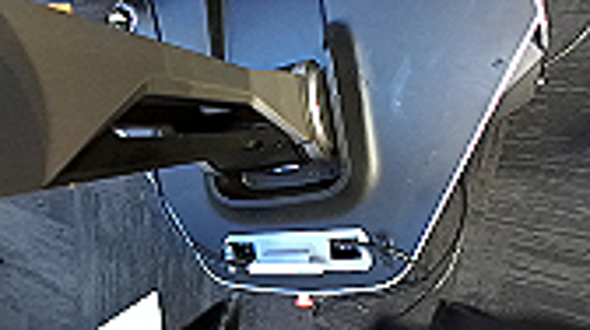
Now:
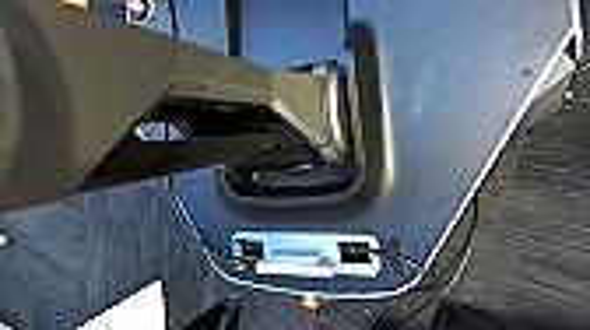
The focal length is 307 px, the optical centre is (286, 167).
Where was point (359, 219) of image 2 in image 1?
[347, 214]
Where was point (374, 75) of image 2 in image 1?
[352, 72]
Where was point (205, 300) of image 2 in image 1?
[201, 307]
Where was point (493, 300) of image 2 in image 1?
[486, 290]
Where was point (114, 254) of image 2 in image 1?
[108, 269]
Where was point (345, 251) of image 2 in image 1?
[335, 247]
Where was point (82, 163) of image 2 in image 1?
[57, 156]
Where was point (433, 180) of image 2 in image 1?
[416, 172]
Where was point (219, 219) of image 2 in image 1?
[211, 224]
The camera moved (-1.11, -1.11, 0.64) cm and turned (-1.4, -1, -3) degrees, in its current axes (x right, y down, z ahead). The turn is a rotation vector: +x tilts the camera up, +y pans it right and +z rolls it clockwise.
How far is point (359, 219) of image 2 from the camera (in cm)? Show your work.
Same point in image 1: (347, 214)
Lens distortion: small
Corrected for the turn = (347, 214) rotated by (1.4, 1, 3) degrees = (350, 210)
Parallax in x = 350 - 359 = -9 px, too small to triangulate
Depth by eye ≈ 41.1 cm
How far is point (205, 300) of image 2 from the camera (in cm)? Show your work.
Same point in image 1: (201, 307)
Lens distortion: small
Corrected for the turn = (201, 307) rotated by (1.4, 1, 3) degrees = (201, 293)
Parallax in y = 293 - 300 = -7 px, too small to triangulate
Depth by eye ≈ 99.4 cm
